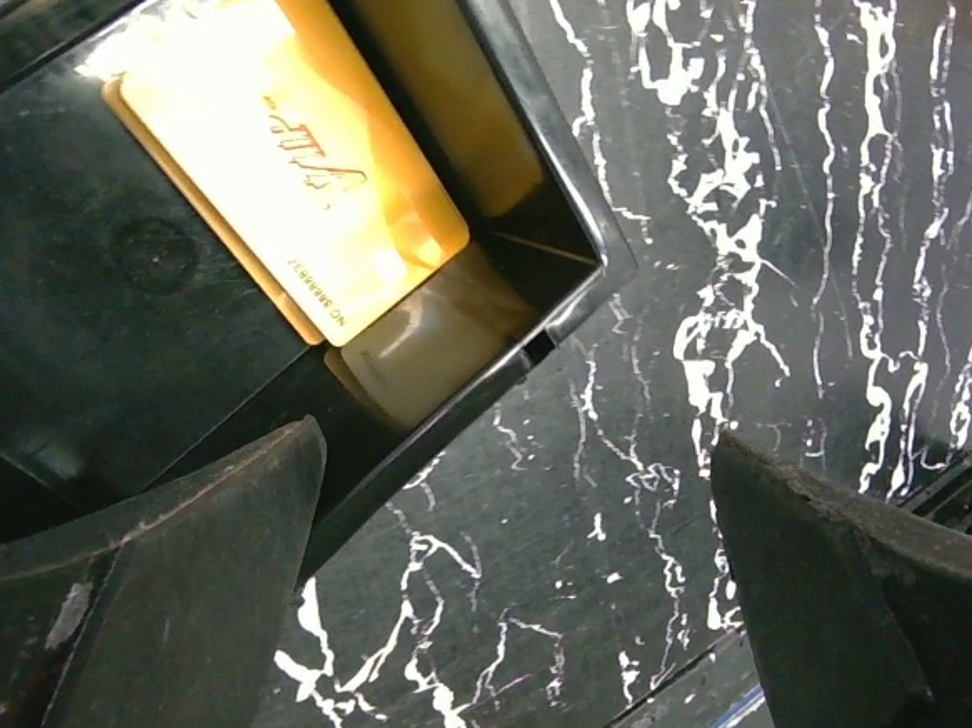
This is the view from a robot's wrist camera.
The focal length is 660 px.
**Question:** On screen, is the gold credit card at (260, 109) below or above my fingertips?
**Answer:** In the 2D image, the gold credit card at (260, 109) is above the fingertips.

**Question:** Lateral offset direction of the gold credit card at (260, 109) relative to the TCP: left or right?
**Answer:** That's left.

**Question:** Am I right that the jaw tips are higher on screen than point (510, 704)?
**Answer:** Yes.

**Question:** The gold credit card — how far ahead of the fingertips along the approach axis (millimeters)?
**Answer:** About 72 mm.

